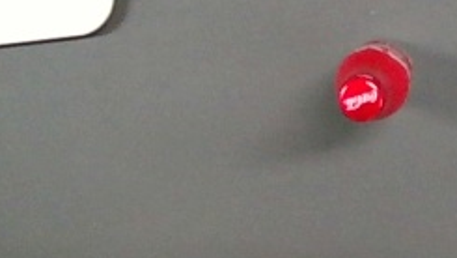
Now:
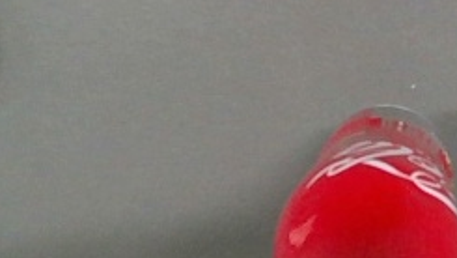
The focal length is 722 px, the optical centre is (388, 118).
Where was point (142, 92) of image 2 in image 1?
[216, 18]
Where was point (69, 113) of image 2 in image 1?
[174, 30]
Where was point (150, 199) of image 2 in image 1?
[221, 80]
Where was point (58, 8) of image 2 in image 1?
out of view
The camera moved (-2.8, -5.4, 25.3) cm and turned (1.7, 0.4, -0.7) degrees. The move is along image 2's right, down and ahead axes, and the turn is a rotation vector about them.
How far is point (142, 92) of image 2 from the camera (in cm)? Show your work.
Match in image 1: (216, 18)
Lens distortion: small
With the camera's turn undone = (216, 18) rotated by (-1.7, -0.4, 0.7) degrees = (212, 37)
Shift in x = 212 − 142 = 70 px
Pixels from centre = 212 − 388 = -176 px
Depth = (focal length × move right − pixels from centre × move ahead) / shift = (722 × (-2.8) − (-176) × 25.3) / 70 = (-2021.6 − (-4452.8)) / 70 = 2431.2 / 70 = 34.7 cm
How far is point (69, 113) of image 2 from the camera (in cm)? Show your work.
Match in image 1: (174, 30)
Lens distortion: small
With the camera's turn undone = (174, 30) rotated by (-1.7, -0.4, 0.7) degrees = (170, 49)
Shift in x = 170 − 69 = 101 px
Pixels from centre = 170 − 388 = -218 px
Depth = (focal length × move right − pixels from centre × move ahead) / shift = (722 × (-2.8) − (-218) × 25.3) / 101 = (-2021.6 − (-5515.4)) / 101 = 3493.8 / 101 = 34.6 cm
